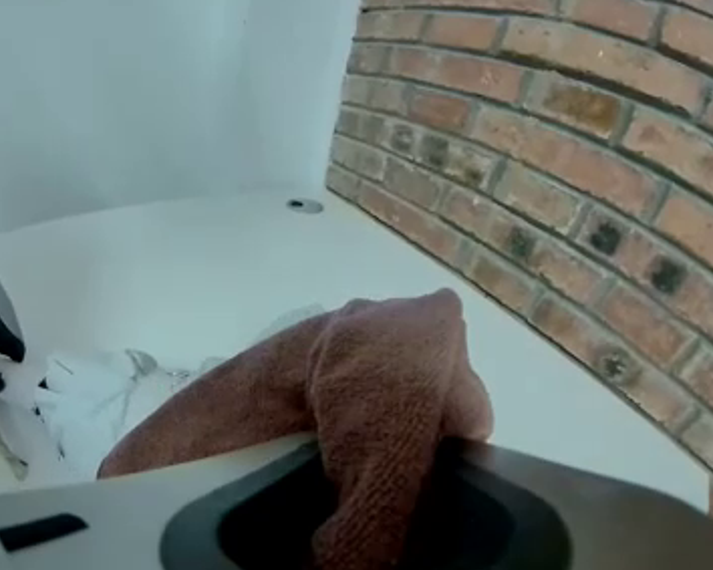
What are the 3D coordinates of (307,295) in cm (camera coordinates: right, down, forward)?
(-5.6, 1.1, 34.2)

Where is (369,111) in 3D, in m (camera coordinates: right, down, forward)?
(0.021, -0.303, 0.495)

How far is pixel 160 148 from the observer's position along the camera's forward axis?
1.413 feet

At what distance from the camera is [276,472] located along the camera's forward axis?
3.01 inches

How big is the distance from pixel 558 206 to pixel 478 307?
0.533 feet

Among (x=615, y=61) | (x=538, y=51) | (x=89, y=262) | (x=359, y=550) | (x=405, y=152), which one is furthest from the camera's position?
(x=405, y=152)

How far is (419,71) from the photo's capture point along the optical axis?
40.0 centimetres

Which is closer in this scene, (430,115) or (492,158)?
(492,158)

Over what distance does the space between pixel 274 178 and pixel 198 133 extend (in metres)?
0.17

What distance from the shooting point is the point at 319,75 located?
0.51 metres

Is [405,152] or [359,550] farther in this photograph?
[405,152]

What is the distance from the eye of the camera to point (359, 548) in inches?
2.79

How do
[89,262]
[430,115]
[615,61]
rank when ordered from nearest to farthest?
[615,61] < [89,262] < [430,115]

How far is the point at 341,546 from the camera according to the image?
72 millimetres

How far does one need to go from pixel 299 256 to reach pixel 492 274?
264 mm

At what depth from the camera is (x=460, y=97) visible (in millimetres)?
365

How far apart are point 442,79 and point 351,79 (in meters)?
0.21

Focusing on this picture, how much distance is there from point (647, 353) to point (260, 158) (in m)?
0.66

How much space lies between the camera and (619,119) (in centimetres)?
23.3

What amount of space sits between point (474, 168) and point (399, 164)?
0.438ft

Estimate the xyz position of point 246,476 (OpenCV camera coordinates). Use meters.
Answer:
(-0.030, 0.052, 0.073)

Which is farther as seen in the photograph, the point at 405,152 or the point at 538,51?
the point at 405,152

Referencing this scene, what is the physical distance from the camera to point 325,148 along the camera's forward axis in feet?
1.96
